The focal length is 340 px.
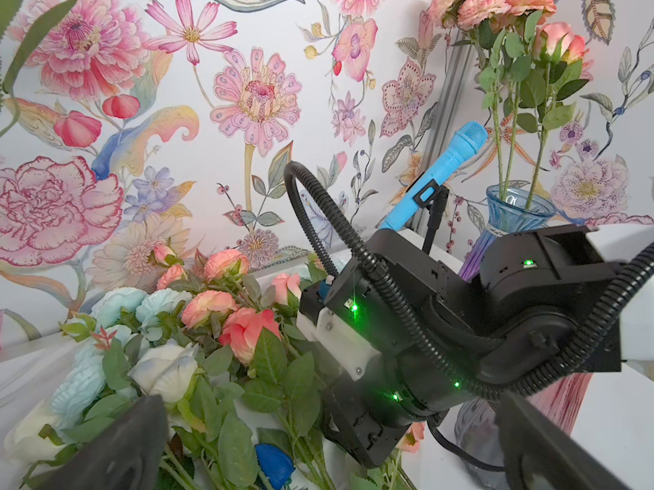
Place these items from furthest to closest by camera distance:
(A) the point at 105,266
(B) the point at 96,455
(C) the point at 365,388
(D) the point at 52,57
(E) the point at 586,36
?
(E) the point at 586,36 → (A) the point at 105,266 → (D) the point at 52,57 → (C) the point at 365,388 → (B) the point at 96,455

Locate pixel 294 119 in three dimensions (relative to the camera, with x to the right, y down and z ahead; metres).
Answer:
(-0.053, -0.198, 0.561)

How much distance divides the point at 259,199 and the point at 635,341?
512mm

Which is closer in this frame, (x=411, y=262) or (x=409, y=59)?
(x=411, y=262)

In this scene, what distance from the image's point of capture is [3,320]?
43.9 cm

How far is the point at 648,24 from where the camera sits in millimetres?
515

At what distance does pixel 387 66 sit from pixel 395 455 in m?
0.593

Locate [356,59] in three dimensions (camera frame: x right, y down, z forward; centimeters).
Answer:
(5.3, -30.9, 58.6)

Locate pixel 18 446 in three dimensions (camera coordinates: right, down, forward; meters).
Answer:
(-0.267, 0.162, 0.312)

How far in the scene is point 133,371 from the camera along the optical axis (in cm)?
33.4

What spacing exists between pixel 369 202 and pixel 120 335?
0.545 meters

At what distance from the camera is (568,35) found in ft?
1.629

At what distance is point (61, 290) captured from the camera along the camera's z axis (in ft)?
1.518

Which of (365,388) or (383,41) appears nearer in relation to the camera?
(365,388)

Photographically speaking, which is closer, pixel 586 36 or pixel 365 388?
pixel 365 388

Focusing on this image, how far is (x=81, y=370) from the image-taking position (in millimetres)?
329

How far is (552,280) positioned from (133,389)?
35.5 centimetres

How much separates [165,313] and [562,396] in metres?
0.439

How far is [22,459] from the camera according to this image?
1.034 ft

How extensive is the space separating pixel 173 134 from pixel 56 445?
1.099 ft

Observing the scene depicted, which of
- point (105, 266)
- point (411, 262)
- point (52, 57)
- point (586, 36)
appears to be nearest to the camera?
point (411, 262)

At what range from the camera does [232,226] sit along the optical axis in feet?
1.906

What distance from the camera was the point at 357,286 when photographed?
0.224 metres
